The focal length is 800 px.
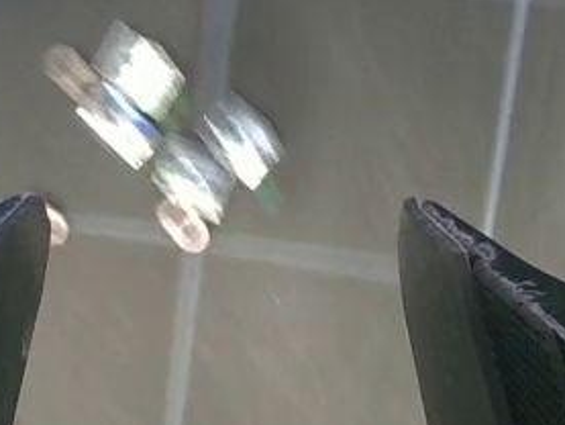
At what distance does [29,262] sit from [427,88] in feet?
0.620

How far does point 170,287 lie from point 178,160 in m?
0.050

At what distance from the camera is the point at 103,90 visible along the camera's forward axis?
0.984 ft

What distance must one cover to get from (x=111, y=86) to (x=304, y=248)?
9.6 cm

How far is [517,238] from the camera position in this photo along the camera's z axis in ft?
0.977

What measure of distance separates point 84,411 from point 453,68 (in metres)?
0.196

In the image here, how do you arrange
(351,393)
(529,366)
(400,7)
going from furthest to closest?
1. (351,393)
2. (400,7)
3. (529,366)

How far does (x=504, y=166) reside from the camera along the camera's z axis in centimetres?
29.4

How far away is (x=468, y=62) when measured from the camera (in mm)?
289

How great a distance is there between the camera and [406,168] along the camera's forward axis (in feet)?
0.974

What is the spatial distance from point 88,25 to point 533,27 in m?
0.165

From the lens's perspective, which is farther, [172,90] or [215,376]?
[215,376]

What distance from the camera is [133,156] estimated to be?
301mm

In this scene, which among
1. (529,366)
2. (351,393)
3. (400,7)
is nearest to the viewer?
(529,366)

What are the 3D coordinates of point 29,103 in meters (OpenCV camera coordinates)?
(-0.099, -0.043, 0.305)

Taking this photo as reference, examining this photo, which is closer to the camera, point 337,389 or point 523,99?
point 523,99

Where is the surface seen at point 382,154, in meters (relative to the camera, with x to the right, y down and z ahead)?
(0.036, -0.022, 0.297)

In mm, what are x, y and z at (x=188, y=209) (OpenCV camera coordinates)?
(-36, -2, 304)

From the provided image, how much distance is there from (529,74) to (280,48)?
0.090m

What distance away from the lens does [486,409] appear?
0.339 ft

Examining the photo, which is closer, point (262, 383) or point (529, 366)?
point (529, 366)

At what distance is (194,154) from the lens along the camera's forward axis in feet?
0.991

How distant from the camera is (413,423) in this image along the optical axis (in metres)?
0.313
